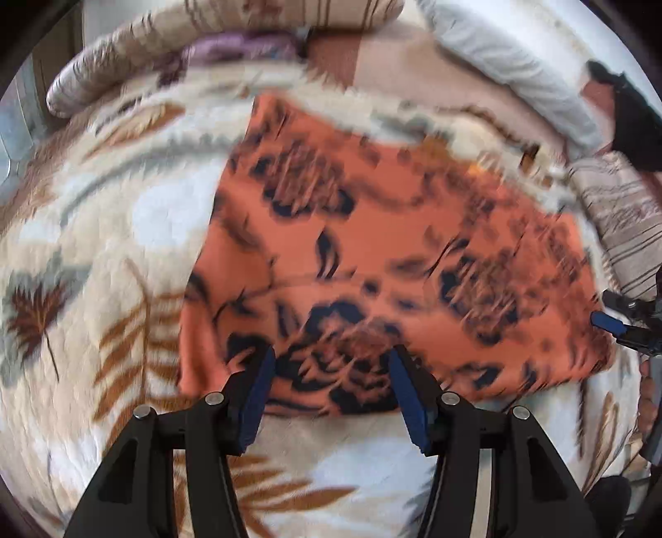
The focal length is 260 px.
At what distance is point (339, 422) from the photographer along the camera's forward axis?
11.3 cm

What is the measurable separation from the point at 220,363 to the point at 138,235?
119mm

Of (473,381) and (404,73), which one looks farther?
(404,73)

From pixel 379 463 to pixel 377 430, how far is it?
1.9cm

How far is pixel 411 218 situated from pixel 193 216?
15.6 cm

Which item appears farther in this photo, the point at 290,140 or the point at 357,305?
the point at 290,140

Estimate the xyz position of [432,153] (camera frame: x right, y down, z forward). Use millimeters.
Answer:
(114, -144, 240)

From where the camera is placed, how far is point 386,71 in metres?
0.345

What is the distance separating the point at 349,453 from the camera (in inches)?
4.17

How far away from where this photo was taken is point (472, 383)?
11.8 centimetres

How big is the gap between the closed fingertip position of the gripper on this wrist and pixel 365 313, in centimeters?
2.7

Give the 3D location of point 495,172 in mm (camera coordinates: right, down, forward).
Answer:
(264, -177, 314)

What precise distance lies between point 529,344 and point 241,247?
7.66 inches

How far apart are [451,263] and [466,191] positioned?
10.5 centimetres

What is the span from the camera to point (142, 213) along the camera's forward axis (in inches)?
5.90

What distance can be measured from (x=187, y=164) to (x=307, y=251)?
0.153 meters

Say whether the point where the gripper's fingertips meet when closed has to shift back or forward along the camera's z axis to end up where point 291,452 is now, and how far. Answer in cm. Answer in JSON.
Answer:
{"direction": "back", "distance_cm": 3.0}

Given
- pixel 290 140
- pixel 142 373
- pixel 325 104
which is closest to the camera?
pixel 142 373

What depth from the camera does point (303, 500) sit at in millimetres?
88

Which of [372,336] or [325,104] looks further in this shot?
[325,104]

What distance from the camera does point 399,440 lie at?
4.45 inches

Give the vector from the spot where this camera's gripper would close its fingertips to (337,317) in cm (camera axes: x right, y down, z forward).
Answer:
(0.4, -1.7, 0.0)

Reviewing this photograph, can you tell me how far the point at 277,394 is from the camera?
110mm

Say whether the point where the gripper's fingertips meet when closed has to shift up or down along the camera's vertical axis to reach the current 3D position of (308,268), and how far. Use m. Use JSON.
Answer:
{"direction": "up", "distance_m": 0.043}

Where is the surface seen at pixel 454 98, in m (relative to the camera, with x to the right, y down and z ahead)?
(0.249, -0.373, 0.365)

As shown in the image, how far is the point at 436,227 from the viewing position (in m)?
0.171

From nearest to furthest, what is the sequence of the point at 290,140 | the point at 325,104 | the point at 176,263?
1. the point at 176,263
2. the point at 290,140
3. the point at 325,104
